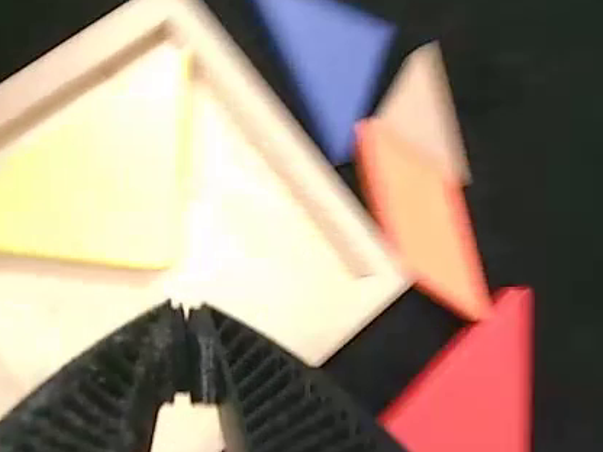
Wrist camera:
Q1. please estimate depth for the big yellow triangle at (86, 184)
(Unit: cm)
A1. 18.5 centimetres.

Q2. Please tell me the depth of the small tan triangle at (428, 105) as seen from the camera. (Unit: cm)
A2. 22.5 centimetres.

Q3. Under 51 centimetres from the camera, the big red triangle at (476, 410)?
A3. Yes.

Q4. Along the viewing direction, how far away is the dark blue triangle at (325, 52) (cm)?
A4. 21.3 centimetres.

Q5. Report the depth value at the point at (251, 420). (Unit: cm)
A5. 9.9 centimetres.

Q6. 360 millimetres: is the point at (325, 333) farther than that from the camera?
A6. No.

